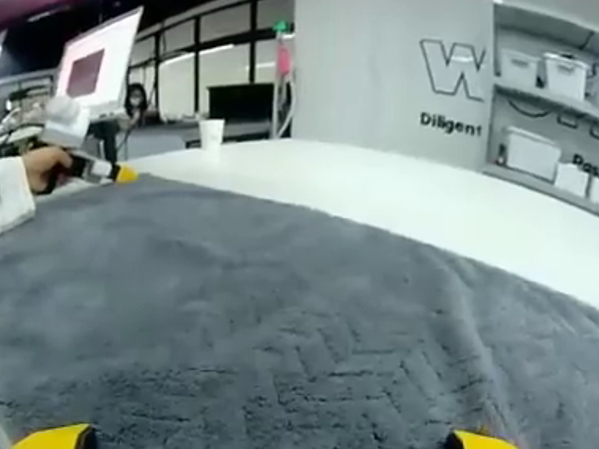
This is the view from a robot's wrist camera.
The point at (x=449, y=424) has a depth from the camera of 11.1cm.
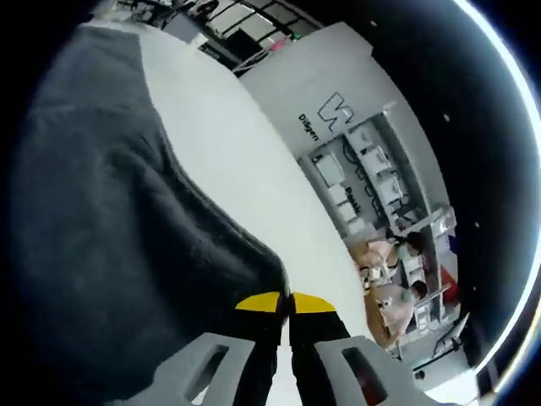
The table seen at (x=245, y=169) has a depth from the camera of 38.4cm.
